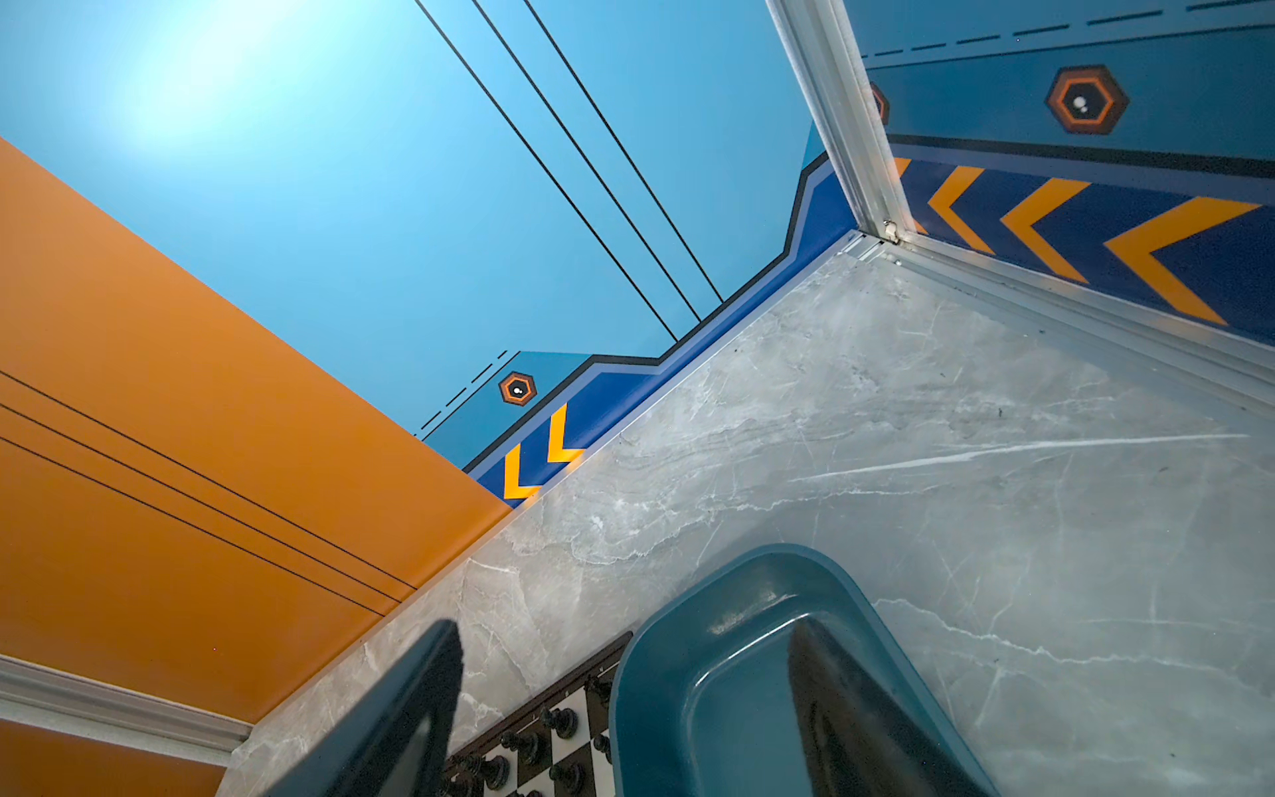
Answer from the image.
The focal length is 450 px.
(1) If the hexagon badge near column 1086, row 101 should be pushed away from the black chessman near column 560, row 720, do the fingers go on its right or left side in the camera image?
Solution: left
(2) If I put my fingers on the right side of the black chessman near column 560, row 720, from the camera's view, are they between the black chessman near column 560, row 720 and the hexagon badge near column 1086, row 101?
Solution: yes
